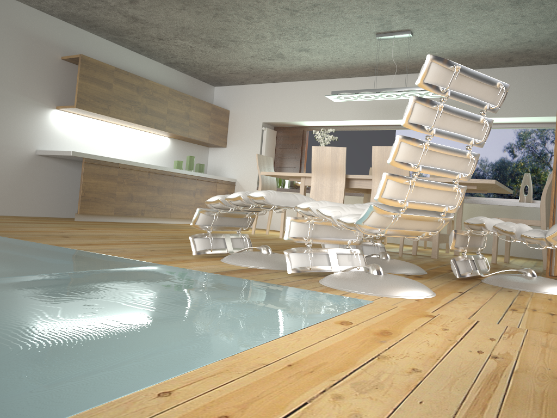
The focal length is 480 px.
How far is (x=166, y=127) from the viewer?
7.15 metres

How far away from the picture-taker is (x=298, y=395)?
2.83ft

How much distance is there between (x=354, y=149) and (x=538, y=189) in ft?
8.80

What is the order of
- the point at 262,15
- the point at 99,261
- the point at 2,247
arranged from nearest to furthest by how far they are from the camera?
the point at 99,261, the point at 2,247, the point at 262,15

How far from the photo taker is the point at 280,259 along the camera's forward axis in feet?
9.06

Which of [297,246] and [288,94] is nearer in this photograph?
[297,246]

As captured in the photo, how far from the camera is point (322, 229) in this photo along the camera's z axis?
2.57 metres

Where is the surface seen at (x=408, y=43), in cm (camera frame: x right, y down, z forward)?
(156, -181, 578)

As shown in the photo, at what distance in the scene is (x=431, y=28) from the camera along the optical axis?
5271 millimetres

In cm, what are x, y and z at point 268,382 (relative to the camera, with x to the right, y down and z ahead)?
(-2, 36, 92)

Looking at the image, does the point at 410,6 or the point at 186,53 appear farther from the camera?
the point at 186,53

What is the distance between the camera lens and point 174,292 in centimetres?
174

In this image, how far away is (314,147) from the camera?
4932 mm

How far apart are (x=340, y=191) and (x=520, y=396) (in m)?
3.97

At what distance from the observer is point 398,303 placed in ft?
6.28

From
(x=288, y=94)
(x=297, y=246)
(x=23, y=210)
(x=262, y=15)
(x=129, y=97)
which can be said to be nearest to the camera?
(x=297, y=246)

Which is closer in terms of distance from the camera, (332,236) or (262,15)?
(332,236)

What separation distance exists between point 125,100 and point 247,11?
223 cm

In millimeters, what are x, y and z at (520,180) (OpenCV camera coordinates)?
(3281, -191, 6528)

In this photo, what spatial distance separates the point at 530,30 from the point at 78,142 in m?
5.52

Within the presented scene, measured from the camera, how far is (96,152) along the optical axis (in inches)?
258

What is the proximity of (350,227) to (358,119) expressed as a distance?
5390mm

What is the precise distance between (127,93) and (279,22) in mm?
2357
